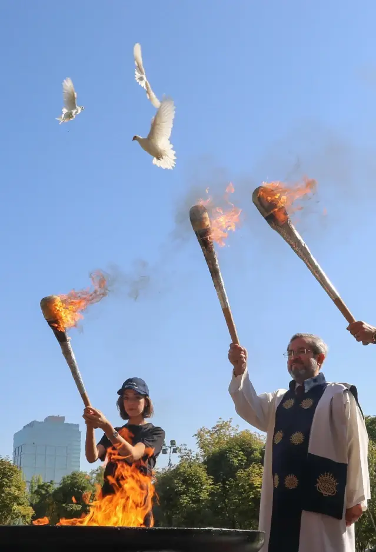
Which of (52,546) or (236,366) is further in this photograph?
(236,366)

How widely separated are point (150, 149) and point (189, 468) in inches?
1107

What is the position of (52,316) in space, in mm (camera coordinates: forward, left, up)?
(5273, 1092, -324)

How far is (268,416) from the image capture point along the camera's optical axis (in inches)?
216

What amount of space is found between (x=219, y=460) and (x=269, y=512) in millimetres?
30652

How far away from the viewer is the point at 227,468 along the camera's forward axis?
33594mm

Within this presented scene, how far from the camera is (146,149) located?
6.37 m

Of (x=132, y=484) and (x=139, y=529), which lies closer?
(x=139, y=529)

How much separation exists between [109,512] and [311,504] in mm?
1500

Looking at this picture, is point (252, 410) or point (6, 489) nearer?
point (252, 410)

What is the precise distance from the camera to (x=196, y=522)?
31.2 metres

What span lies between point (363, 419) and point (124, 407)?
6.51ft

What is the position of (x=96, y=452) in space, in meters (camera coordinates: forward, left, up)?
(5.38, 0.75, -1.45)

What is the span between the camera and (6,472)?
113ft

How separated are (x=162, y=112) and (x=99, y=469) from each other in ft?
11.4

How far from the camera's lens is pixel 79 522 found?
3.80 m

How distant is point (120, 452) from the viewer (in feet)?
17.0

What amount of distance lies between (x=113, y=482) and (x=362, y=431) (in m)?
1.93

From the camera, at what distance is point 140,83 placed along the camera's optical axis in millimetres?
6422

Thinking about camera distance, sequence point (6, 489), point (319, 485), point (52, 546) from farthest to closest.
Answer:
point (6, 489), point (319, 485), point (52, 546)

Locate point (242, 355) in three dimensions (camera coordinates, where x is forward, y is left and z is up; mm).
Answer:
(5316, -443, -641)

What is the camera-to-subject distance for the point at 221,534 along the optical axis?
2.88 meters

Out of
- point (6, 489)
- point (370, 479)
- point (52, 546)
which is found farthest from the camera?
point (6, 489)
